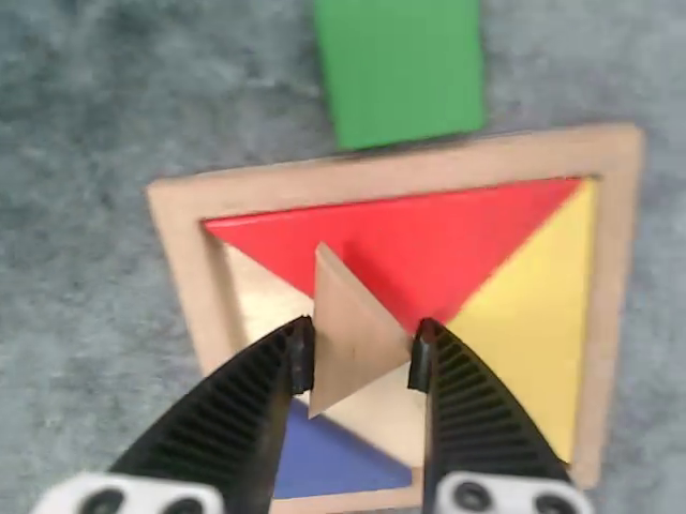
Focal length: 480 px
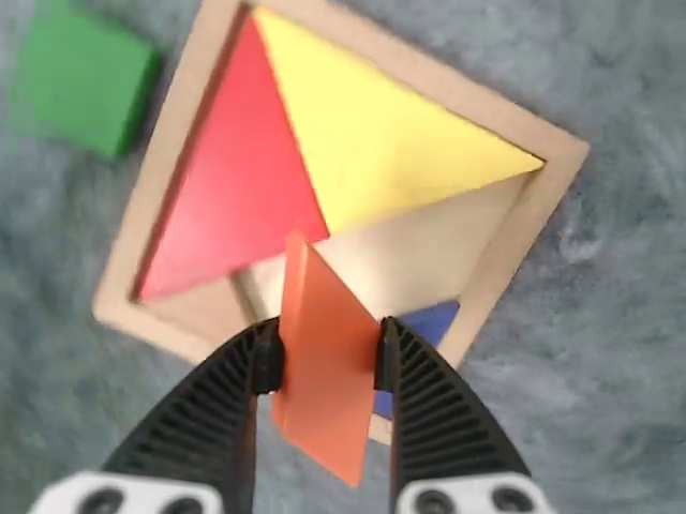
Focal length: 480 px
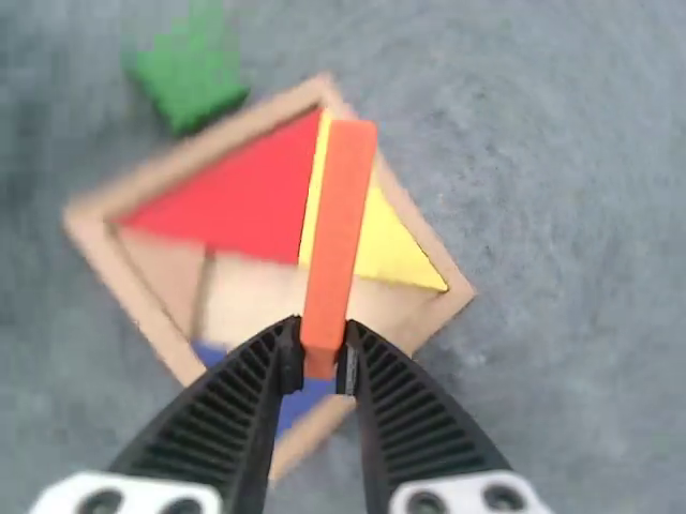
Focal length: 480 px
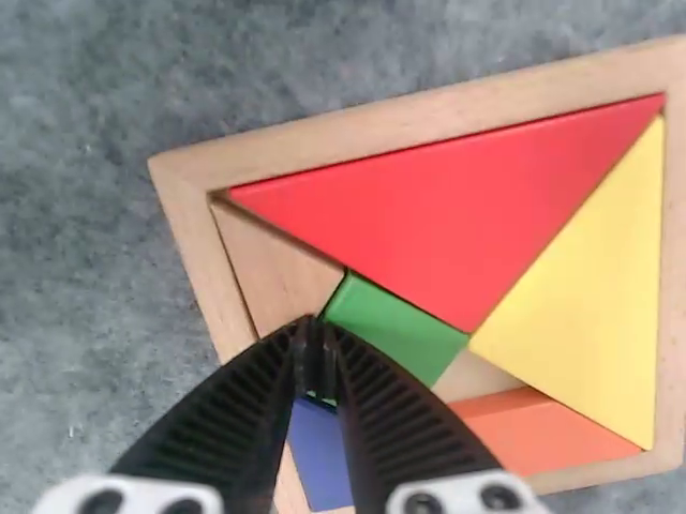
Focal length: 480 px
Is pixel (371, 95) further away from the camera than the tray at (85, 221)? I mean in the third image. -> Yes
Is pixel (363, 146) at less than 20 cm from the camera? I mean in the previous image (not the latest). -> Yes
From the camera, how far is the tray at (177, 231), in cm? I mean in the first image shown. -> Roughly 12.4 cm
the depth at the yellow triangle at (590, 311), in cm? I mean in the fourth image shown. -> Roughly 12.6 cm
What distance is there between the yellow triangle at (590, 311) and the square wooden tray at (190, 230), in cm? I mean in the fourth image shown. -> Roughly 10.2 cm
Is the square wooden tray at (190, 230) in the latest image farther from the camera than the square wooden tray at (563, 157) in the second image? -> No
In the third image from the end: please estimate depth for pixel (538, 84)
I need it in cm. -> Roughly 15.0 cm
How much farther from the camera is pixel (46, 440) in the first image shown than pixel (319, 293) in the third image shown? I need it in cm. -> 4.4 cm
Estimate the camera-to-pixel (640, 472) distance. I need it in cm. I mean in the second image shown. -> Roughly 18.1 cm
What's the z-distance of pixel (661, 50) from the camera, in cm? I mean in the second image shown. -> Roughly 14.6 cm
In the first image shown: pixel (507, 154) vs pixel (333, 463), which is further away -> Pixel (333, 463)
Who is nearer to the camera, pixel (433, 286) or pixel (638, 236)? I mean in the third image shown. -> Pixel (433, 286)
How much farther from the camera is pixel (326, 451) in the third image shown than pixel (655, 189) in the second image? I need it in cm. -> 4.3 cm
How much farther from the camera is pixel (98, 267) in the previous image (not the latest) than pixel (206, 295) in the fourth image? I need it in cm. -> 6.1 cm
